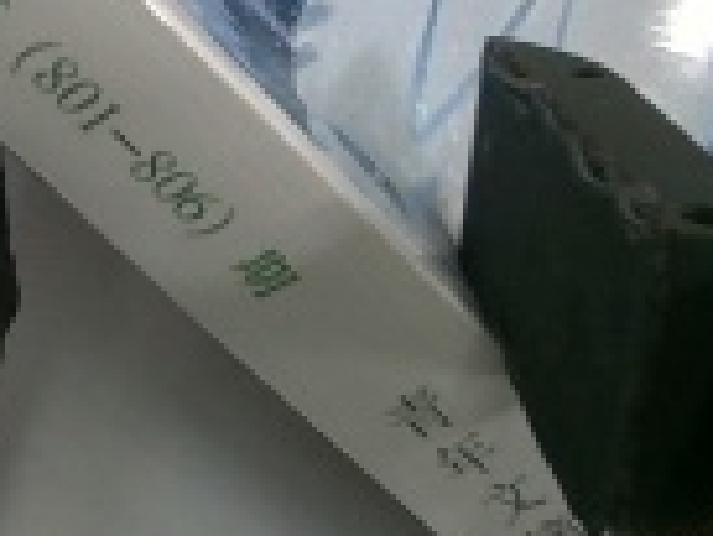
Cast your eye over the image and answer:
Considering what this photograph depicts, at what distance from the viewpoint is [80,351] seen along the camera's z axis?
12.9 cm

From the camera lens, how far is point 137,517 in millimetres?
125

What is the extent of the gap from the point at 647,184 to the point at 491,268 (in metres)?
0.020

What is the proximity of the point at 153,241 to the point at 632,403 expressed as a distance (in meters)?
0.039

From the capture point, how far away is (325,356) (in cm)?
9.9

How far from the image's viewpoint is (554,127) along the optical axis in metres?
0.090

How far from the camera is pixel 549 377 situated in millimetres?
91

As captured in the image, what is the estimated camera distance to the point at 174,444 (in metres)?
0.131

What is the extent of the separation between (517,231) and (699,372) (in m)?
0.020

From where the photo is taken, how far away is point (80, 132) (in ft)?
0.285

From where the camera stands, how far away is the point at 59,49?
83 mm

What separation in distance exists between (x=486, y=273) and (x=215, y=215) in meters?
0.024

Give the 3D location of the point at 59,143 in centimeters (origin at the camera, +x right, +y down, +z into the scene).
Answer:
(-2.4, -1.0, 8.7)

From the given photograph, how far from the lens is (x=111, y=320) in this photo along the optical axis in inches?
5.01

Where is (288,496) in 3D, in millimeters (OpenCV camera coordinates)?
(-9, 27, 136)

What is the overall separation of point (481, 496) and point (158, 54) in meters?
0.048

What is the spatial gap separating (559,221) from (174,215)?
3.0 cm

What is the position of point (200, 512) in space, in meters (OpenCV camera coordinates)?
(-0.018, 0.027, 0.129)
